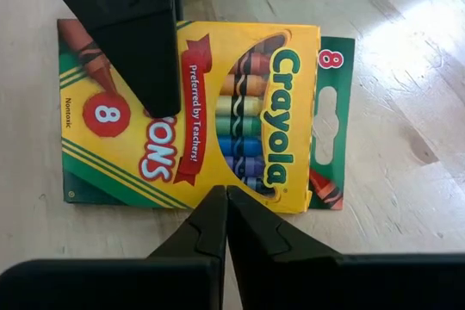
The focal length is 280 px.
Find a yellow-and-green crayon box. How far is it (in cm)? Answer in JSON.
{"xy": [143, 162], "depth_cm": 11.2}
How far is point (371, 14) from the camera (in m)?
0.175
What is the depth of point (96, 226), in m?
0.116
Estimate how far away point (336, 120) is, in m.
0.138
